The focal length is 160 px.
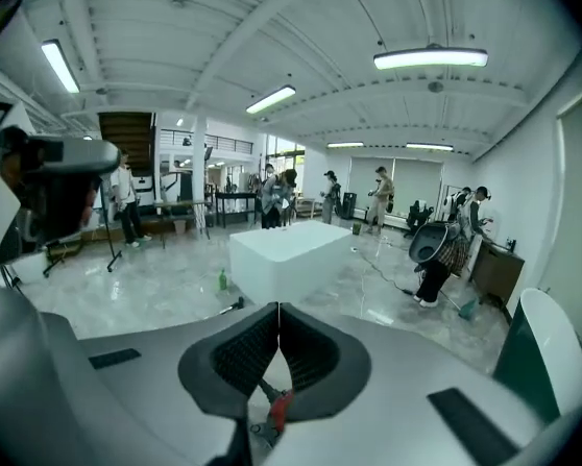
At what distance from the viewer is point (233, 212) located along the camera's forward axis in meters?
3.973

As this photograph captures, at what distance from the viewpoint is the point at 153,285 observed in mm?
1396

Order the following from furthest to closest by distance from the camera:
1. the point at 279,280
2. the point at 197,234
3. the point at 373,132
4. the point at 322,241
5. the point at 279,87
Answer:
1. the point at 373,132
2. the point at 197,234
3. the point at 279,87
4. the point at 322,241
5. the point at 279,280

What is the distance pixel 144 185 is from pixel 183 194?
1087 millimetres

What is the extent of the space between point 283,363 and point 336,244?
1.318 m

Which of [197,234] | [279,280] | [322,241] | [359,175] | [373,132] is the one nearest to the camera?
[279,280]

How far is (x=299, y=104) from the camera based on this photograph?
2.731 meters

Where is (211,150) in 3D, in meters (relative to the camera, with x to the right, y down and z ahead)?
(-2.089, -2.183, 3.553)

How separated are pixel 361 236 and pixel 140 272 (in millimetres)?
4630

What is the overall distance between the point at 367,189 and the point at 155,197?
659.3 cm

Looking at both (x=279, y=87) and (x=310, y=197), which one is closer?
(x=279, y=87)

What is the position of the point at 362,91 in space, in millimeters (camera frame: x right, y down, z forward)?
(1211, -2283, 1923)

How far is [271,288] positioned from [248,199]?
3700 mm

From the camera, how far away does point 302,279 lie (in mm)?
1483

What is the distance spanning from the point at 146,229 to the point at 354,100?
4731mm

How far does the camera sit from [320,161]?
5238mm

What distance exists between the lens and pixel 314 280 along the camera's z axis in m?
1.656

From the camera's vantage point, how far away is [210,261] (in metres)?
2.148

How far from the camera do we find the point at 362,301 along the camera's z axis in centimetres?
163.1

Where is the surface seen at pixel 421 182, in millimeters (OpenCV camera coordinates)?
(4098, -1505, 4047)

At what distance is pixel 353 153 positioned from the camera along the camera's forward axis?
514.7 centimetres

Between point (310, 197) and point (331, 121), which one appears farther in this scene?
point (310, 197)

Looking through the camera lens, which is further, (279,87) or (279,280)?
(279,87)
